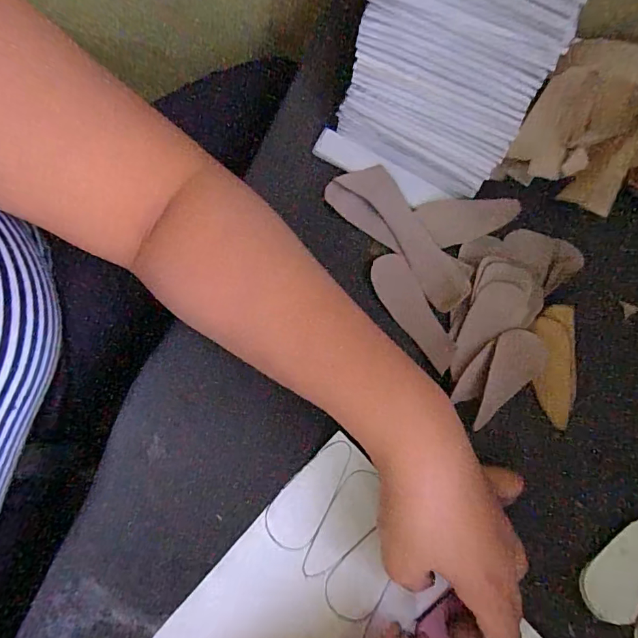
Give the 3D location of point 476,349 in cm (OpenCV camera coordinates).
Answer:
(10.3, 2.0, 28.5)

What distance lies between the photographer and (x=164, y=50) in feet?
1.062

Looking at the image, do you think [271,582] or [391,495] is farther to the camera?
[271,582]

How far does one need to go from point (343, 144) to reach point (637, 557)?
32.5 cm

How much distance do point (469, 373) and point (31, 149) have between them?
0.856 feet

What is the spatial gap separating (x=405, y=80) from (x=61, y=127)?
0.189m

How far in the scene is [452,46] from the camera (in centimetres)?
24.7

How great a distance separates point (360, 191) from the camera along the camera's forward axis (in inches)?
12.20

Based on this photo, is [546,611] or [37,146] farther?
[546,611]

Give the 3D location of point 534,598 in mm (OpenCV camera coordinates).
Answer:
(133, 171, 267)

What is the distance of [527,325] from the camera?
0.284 m

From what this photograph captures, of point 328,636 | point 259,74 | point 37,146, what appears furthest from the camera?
point 259,74

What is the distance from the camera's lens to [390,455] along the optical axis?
0.688ft

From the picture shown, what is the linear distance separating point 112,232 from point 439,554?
0.231 m

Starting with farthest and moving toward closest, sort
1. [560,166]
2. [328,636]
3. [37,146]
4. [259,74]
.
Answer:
[259,74] → [560,166] → [328,636] → [37,146]

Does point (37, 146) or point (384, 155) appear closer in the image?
point (37, 146)

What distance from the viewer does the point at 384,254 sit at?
30.5 centimetres

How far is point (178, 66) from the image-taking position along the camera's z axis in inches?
13.02

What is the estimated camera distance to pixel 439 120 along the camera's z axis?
276 mm

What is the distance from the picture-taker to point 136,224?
0.788ft

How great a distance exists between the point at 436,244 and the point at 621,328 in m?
0.136

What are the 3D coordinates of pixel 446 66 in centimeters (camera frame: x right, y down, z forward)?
(7.5, -14.7, 25.5)

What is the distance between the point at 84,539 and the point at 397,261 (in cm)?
26.0
